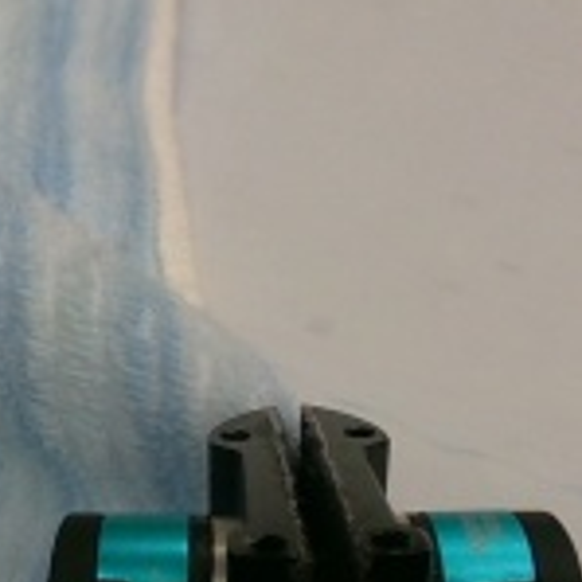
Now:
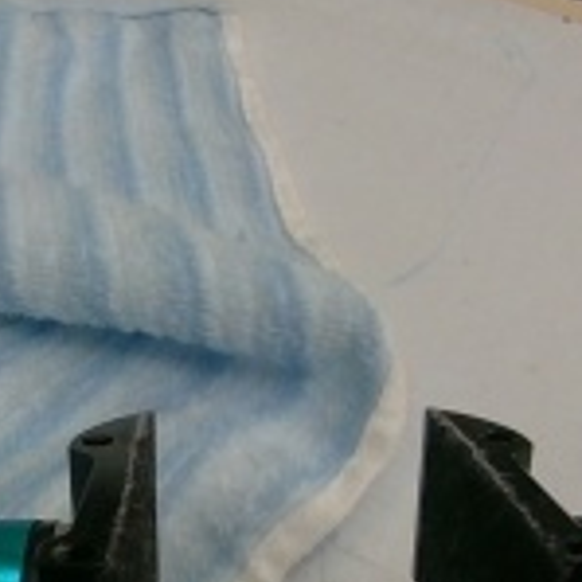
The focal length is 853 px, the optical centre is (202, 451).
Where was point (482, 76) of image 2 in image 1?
out of view
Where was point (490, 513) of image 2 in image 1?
on the gripper
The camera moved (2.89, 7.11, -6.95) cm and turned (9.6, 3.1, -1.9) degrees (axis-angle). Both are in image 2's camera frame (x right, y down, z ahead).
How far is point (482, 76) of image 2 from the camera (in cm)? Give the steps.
In image 1: out of view, so can't triangulate
Depth ≈ 28.8 cm
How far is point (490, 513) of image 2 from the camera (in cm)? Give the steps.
In image 1: it moves with the camera, so can't triangulate
Depth ≈ 8.5 cm
